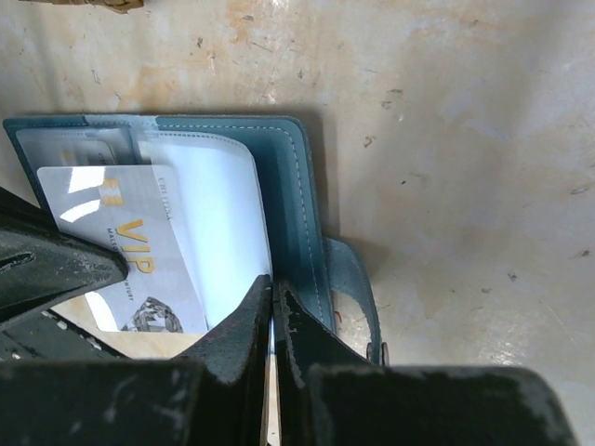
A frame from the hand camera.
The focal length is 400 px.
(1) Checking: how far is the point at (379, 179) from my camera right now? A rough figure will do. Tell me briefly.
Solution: The distance between the lens and the point at (379, 179) is 12 cm.
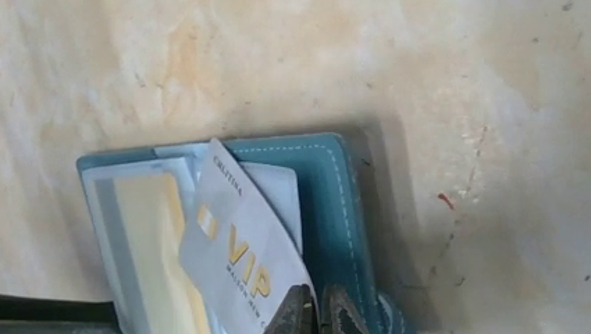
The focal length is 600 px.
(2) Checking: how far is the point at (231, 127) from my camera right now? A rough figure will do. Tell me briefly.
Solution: The distance between the lens and the point at (231, 127) is 20 cm.
